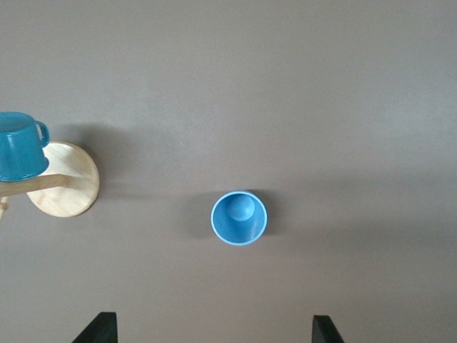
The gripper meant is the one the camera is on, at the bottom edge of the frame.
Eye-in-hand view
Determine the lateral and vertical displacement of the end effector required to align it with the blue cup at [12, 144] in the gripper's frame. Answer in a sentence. The alignment correction needed for the blue cup at [12, 144] in the gripper's frame is 27.0 centimetres left and 12.0 centimetres up.
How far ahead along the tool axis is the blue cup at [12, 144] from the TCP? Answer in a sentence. Moving straight along its axis, the tool tip reaches the level of the blue cup at [12, 144] after 25.8 centimetres.
